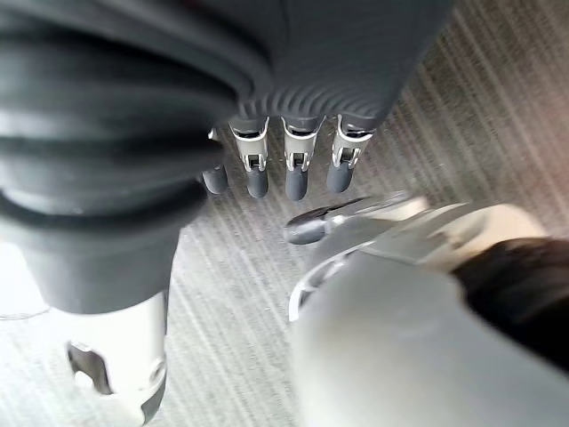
Query: Give the 3D distance separating the surface at (169, 247) and the surface at (396, 173). Tell me briefly.
Result: roughly 56.0 centimetres
Query: Depth estimate for the surface at (396, 31), please. Tell me briefly.
Result: Its depth is about 6.6 centimetres.
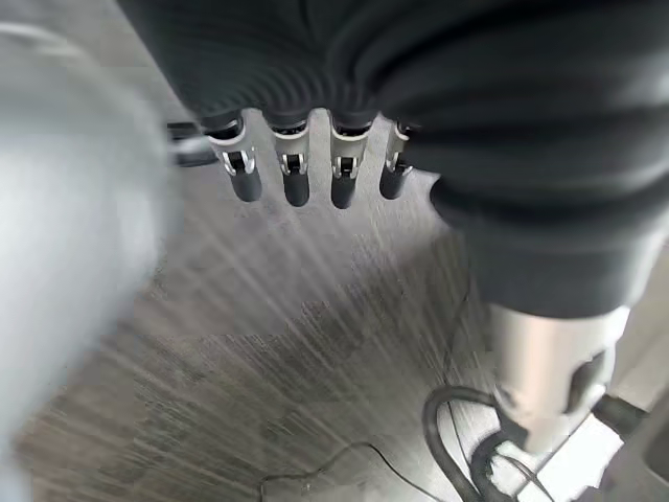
Query: Give the 3D distance separating the surface at (308, 253) and the surface at (547, 108). Tell me briefly.
Result: roughly 78.3 centimetres
Query: Depth estimate for the surface at (208, 188), please. Tell me briefly.
Result: Its depth is about 63.9 centimetres.
